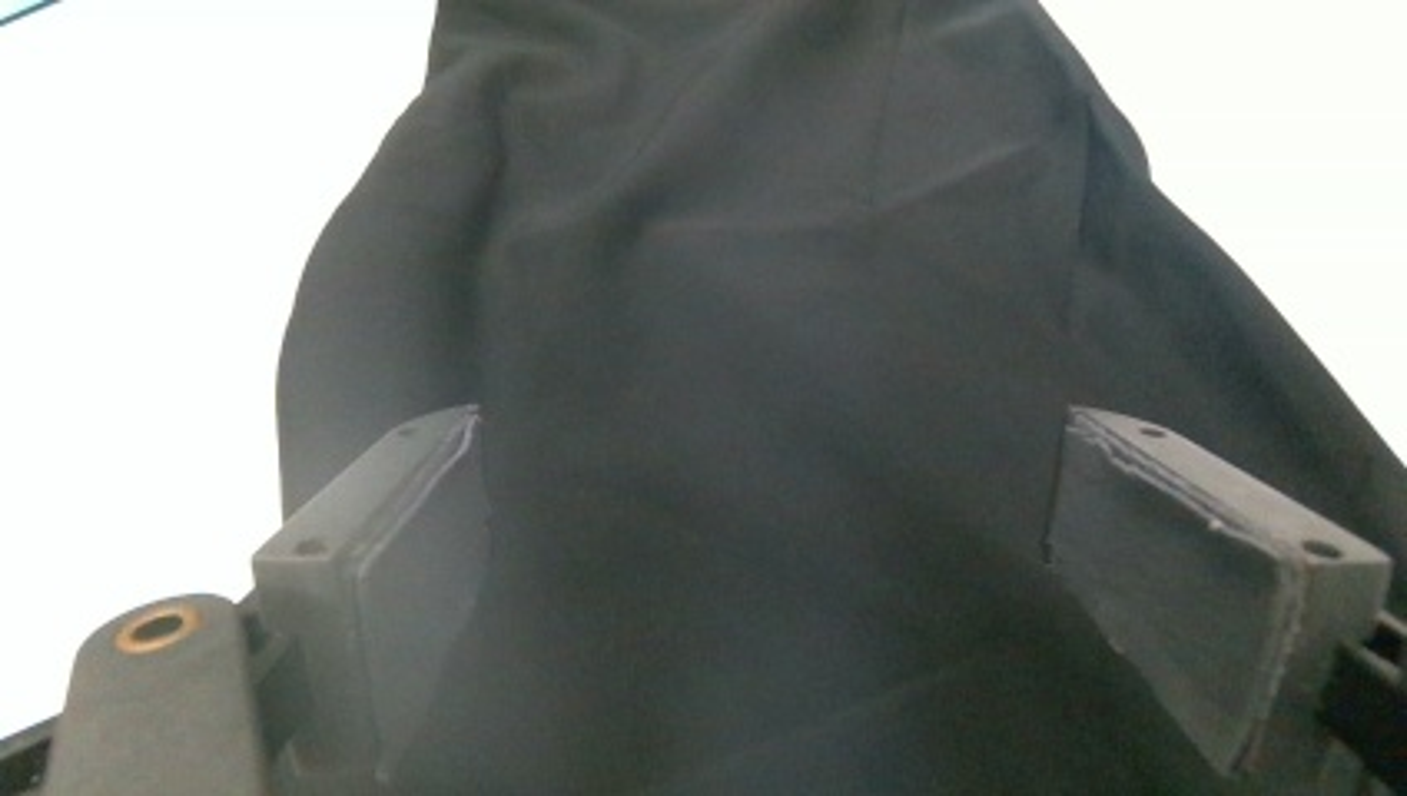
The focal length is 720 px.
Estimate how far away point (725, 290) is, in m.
0.177
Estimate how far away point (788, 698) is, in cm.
13.9
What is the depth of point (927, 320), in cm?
17.1
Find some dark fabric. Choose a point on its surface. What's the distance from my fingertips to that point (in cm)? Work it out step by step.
Where the fingertips would meet: at (759, 439), depth ≈ 11.2 cm
Dark fabric: at (774, 240), depth ≈ 18.4 cm
Forward = object depth - fingertip depth = 18.4 - 11.2 = 7.2 cm
Right of the fingertips ≈ 1.0 cm
Down from the fingertips ≈ -4.6 cm
Straight-line distance = √(forward² + right² + down²) = √(7.2² + 1.0² + (-4.6)²) = 8.6 cm
